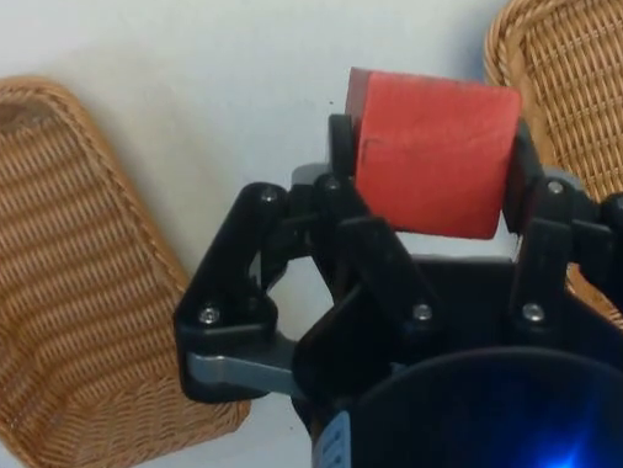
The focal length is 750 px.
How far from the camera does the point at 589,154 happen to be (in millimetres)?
517

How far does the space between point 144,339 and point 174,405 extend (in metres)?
0.059

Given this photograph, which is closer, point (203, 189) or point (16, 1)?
point (16, 1)

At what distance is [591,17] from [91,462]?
488mm

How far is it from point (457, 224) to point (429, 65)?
0.320 m

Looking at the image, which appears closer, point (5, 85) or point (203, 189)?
point (5, 85)

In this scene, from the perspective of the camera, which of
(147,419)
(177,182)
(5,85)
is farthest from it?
(147,419)

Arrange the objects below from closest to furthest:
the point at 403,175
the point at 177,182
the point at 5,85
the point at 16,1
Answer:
1. the point at 403,175
2. the point at 5,85
3. the point at 16,1
4. the point at 177,182

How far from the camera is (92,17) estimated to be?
49.8 cm

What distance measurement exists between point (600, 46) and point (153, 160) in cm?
31.2

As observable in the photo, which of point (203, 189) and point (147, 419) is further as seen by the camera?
point (147, 419)

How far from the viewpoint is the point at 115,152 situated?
0.539 m

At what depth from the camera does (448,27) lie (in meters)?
0.495

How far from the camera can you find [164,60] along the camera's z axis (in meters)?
0.510

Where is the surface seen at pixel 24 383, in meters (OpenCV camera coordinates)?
(-0.226, 0.118, 0.598)

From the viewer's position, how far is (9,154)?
0.532 metres

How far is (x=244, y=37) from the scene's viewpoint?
501mm

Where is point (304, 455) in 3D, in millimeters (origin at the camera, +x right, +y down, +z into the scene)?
(-6, 197, 664)

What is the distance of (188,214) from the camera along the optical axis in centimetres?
55.9

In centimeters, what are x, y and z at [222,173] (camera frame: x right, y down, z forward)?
(-6.4, -4.4, 54.4)

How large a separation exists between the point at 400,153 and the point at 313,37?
31.8 cm

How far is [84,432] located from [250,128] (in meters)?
0.289

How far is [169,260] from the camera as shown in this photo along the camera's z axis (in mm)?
506
